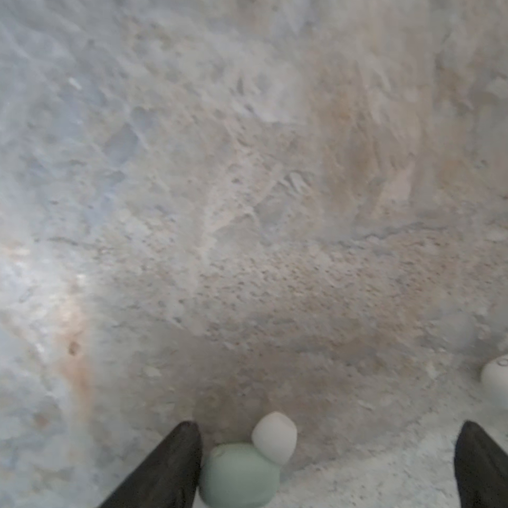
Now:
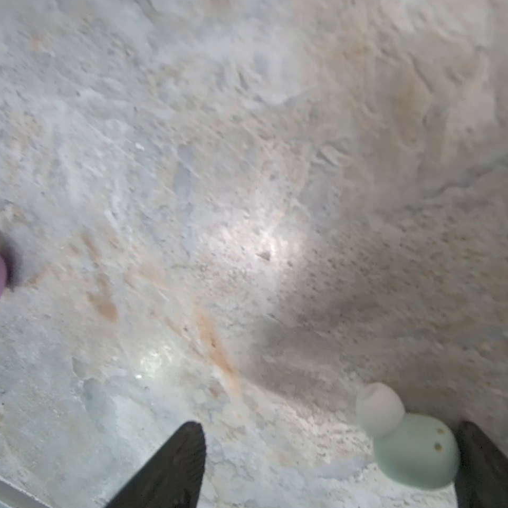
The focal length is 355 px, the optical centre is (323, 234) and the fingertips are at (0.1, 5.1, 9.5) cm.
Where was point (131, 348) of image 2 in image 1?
out of view
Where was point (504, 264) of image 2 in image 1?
[389, 300]
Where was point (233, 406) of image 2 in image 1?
[66, 439]
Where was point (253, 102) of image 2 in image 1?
[243, 108]
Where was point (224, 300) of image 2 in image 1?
[118, 294]
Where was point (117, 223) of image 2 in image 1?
out of view
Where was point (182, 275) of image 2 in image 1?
[64, 252]
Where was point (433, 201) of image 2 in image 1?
[359, 243]
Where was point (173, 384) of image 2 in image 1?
out of view
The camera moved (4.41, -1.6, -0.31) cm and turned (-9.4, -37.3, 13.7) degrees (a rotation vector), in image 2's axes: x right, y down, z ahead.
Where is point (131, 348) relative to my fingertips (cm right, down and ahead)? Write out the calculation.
In image 1: out of view, so can't triangulate
Depth ≈ 12.3 cm
Right of the camera ≈ -6.6 cm
Down from the camera ≈ 3.7 cm
From the fingertips = (right, down, depth) - fingertips = (-6.6, 3.7, 12.3) - (0.1, 5.1, 9.5) = (-6.7, -1.4, 2.8) cm
Is that point where the fingertips would close? no
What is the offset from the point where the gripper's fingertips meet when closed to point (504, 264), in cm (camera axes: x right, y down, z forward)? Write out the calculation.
In image 1: (389, 300)
Lens distortion: small
Without the rotation = (389, 300) rotated by (9.4, 37.3, -13.7) degrees = (724, 194)
Shift in x = 724 - 504 = 220 px
Pixels from centre = 724 - 323 = 401 px
Depth = (focal length * move right - pixels from centre * move ahead) / shift = (355 * 4.41 - 401 * (-0.31)) / 220 = (1565.55 - (-124.31)) / 220 = 1689.86 / 220 = 7.7 cm
Right of the camera = (x - centre x) * depth / focal length = (504 - 323) * 7.7 / 355 = 3.9 cm
Down from the camera = (y - centre y) * depth / focal length = (264 - 234) * 7.7 / 355 = 0.7 cm
From the fingertips = (right, down, depth) - fingertips = (3.9, 0.7, 7.7) - (0.1, 5.1, 9.5) = (3.8, -4.4, -1.8) cm
Is that point where the fingertips would close? no
